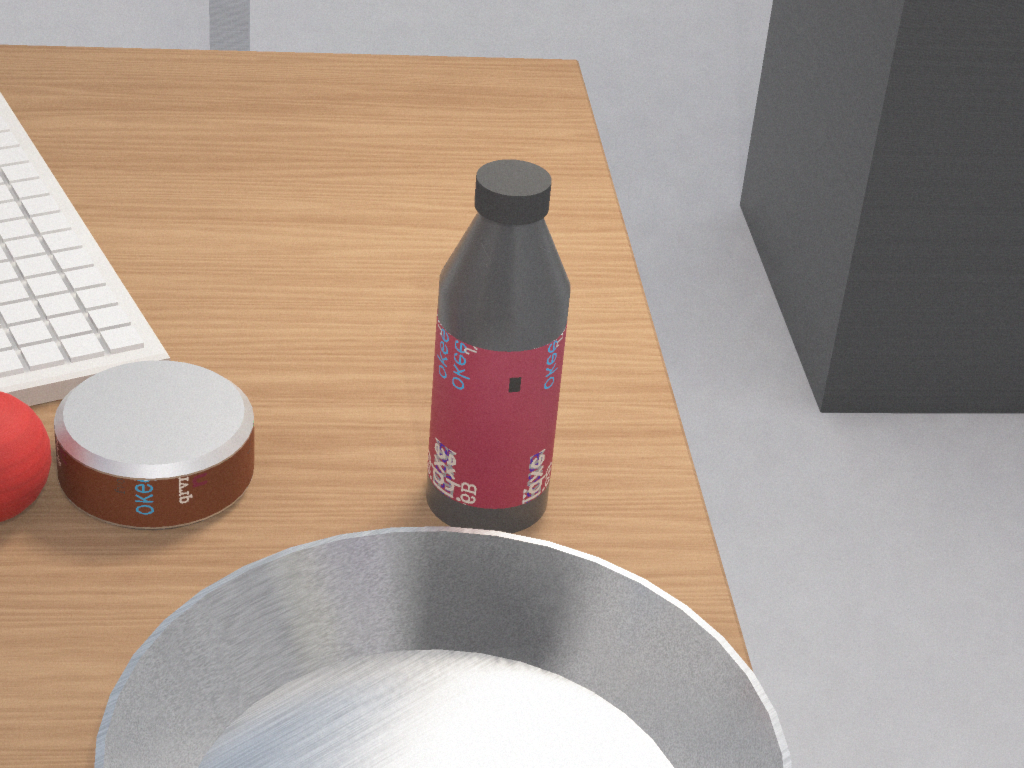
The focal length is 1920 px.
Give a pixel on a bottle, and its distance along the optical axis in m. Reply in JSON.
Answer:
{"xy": [498, 357], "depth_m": 0.775}

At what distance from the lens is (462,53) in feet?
8.83

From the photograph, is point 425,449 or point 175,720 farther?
point 425,449

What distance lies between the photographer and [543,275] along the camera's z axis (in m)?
0.77

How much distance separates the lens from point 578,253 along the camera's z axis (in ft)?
3.38

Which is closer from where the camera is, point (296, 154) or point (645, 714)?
point (645, 714)

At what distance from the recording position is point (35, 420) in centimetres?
79.7

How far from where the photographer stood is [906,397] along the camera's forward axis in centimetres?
202.5

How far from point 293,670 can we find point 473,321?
155mm

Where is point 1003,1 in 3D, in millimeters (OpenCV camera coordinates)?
(454, -353, 1770)

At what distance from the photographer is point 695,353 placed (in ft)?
6.91

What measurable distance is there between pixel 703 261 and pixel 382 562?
5.107 feet

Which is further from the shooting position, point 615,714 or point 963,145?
point 963,145

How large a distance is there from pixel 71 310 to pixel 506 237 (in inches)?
10.36

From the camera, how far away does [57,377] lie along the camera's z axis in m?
0.88

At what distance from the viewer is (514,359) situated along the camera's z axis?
0.78 metres

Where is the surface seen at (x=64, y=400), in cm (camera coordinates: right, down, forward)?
(-19.4, 0.7, 83.0)

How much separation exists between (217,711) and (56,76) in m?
0.56
